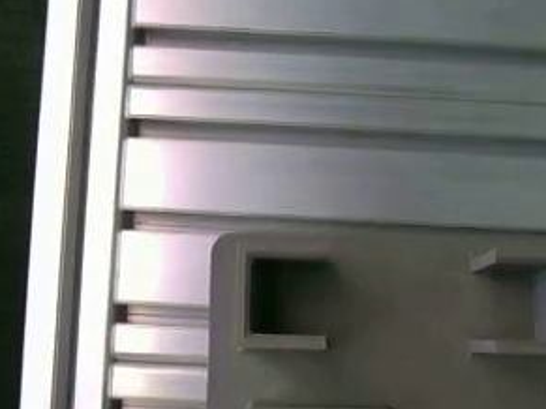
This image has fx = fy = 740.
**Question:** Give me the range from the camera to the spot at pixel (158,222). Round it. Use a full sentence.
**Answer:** Looking through the camera, the spot at pixel (158,222) is about 0.32 m away.

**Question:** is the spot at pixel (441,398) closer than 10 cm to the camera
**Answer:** nope

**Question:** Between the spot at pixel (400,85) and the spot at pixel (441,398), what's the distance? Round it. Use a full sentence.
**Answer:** The vector from the spot at pixel (400,85) to the spot at pixel (441,398) has a length of 0.13 m.

